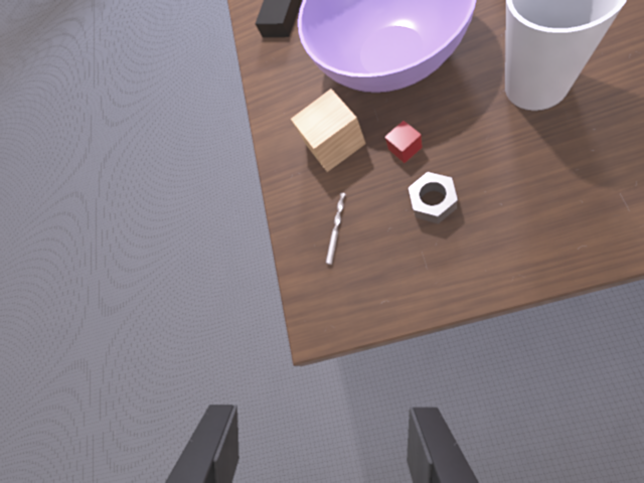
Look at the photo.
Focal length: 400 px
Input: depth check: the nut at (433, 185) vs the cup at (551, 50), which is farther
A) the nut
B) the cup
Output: A)
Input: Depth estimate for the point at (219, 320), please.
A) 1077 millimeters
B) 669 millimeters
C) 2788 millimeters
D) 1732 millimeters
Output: A)
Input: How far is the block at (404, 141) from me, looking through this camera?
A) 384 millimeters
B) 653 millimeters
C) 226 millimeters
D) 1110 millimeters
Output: A)
